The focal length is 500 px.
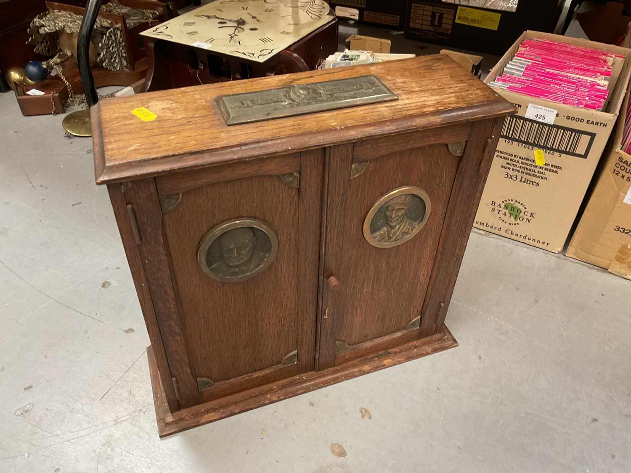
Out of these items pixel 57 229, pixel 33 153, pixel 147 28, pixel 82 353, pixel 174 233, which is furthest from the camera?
pixel 147 28

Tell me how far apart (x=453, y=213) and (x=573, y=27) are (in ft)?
10.5

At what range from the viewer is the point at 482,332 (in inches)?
68.0

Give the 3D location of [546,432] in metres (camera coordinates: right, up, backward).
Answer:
(0.67, -0.57, -1.46)

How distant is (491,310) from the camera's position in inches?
70.9

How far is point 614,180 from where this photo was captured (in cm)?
176

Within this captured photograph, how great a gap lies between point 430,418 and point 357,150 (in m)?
0.86

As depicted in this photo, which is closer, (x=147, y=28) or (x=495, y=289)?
(x=495, y=289)

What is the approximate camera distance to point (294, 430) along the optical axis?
1447 millimetres

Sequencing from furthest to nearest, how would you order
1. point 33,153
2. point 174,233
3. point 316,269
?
1. point 33,153
2. point 316,269
3. point 174,233

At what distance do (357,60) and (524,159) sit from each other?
31.5 inches

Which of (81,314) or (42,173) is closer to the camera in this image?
(81,314)

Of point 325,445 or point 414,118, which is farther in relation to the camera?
point 325,445

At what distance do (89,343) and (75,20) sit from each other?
1994 millimetres

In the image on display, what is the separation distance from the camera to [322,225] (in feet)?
3.89

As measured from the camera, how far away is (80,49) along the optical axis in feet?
6.35

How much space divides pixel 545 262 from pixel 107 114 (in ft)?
5.49

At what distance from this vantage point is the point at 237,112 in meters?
1.07

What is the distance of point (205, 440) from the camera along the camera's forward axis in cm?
142

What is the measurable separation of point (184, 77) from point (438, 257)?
1.74 metres

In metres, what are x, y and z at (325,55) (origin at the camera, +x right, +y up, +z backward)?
(0.05, 0.90, -2.49)

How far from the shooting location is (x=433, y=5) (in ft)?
10.7

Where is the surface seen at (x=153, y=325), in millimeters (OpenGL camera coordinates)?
(-381, -209, -1184)
